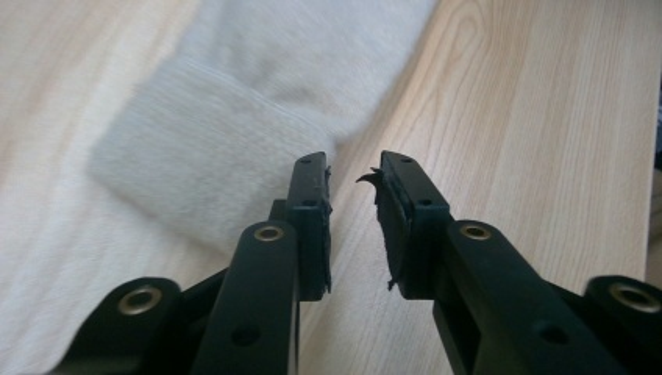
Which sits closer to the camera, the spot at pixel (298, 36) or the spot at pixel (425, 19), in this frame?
the spot at pixel (298, 36)

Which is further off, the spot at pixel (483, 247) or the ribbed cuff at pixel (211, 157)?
the ribbed cuff at pixel (211, 157)

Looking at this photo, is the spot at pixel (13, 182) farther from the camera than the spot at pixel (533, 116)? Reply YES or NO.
NO

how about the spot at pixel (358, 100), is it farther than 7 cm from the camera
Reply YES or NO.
YES

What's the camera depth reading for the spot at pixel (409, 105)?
15.5 cm

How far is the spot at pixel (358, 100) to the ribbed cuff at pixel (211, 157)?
5.7 cm

